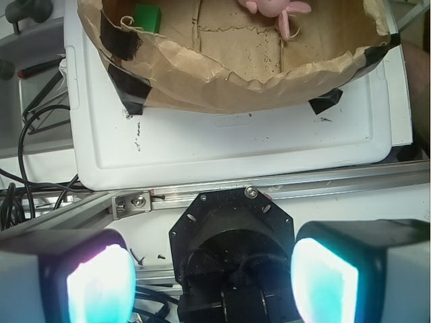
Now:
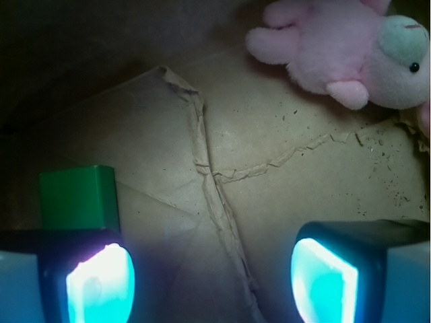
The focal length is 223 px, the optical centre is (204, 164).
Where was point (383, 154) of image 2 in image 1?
[265, 40]
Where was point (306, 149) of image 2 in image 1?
[235, 28]
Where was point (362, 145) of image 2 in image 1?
[258, 33]
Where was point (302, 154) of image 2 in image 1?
[233, 29]
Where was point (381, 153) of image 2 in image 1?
[265, 39]
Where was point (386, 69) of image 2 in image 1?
out of view
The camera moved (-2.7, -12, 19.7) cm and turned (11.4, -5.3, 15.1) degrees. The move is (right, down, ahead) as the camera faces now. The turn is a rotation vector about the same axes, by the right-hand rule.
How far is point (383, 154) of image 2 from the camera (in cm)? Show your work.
Same point in image 1: (265, 40)
Lens distortion: too large to triangulate
Depth ≈ 11.3 cm
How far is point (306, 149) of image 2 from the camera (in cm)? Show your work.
Same point in image 1: (235, 28)
Lens distortion: small
With the camera's turn undone = (235, 28) rotated by (-11.4, 5.3, -15.1) degrees = (224, 76)
Disparity in x = 224 - 306 = -82 px
Pixels from centre = 224 - 204 = 20 px
Depth = (focal length · move right - pixels from centre · move ahead) / disparity = (223 · (-2.7) - 20 · 19.7) / (-82) = (-602.1 - 394) / (-82) = -996.1 / (-82) = 12.1 cm
